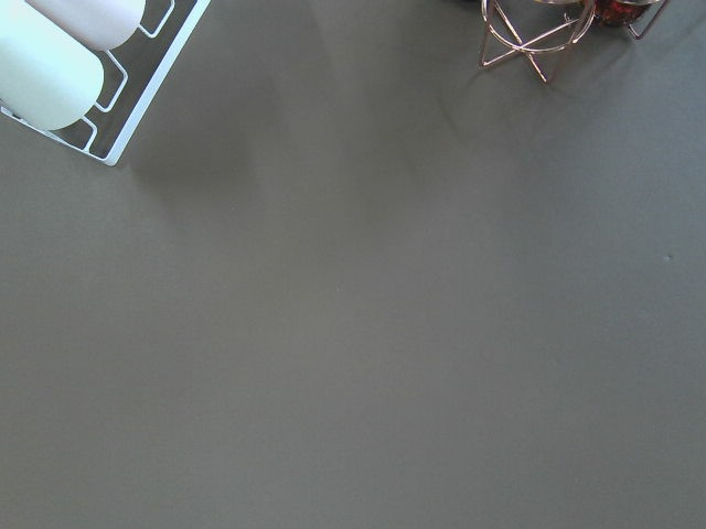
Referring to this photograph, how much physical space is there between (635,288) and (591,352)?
2.47 inches

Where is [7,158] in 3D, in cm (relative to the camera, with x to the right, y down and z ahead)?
(-34.1, -10.8, 50.3)

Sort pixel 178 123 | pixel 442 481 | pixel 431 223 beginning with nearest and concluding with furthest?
pixel 442 481
pixel 431 223
pixel 178 123

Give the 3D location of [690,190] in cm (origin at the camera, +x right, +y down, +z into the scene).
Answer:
(27.4, -6.3, 41.6)

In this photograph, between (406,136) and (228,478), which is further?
(406,136)

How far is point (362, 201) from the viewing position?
17.67 inches

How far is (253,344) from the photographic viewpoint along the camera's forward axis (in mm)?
438

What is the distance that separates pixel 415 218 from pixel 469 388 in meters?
0.147

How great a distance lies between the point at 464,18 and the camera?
18.45 inches

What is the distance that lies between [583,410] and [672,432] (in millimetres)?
66

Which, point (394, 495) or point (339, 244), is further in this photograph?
point (339, 244)

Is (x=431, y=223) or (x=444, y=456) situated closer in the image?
(x=444, y=456)

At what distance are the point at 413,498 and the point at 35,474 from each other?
323 millimetres

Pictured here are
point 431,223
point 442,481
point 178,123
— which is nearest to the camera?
point 442,481

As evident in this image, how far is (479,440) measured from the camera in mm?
401

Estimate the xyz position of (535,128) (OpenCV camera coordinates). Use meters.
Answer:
(0.157, -0.120, 0.442)

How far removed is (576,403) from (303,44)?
39.5 centimetres

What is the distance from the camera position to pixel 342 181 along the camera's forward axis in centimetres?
45.4

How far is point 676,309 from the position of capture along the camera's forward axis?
401 millimetres

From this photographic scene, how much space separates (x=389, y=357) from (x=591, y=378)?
0.158 m

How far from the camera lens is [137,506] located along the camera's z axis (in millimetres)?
425

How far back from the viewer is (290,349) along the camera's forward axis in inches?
17.04

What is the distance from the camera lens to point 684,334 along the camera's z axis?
15.62 inches
